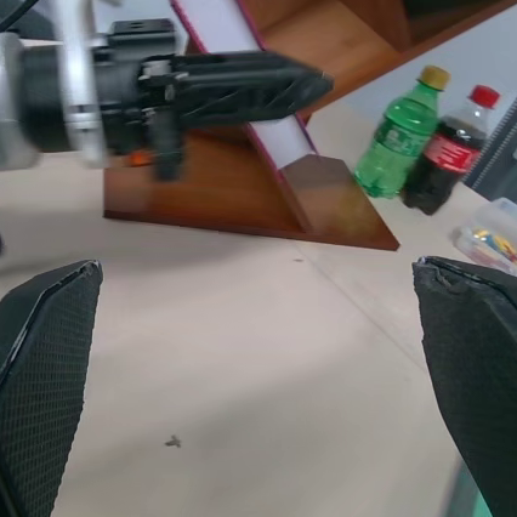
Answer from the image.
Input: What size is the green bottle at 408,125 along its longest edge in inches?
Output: 6.1
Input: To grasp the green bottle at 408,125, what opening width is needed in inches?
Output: 2.1
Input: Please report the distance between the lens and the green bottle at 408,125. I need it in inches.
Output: 20.2
